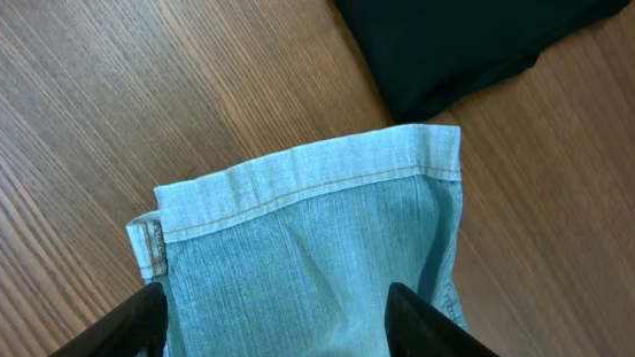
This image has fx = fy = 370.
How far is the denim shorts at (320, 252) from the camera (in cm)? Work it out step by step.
Actual span ≈ 21.1 cm
Opposite edges: (137, 260), (455, 247)
Apparent span = √((455 - 137)² + (260 - 247)²) = 318 px
Distance = focal length · actual span / apparent span = 370 · 21.1 / 318 = 24.6 cm
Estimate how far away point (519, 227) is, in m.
0.291
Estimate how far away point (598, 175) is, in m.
0.306
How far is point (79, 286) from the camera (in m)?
0.227
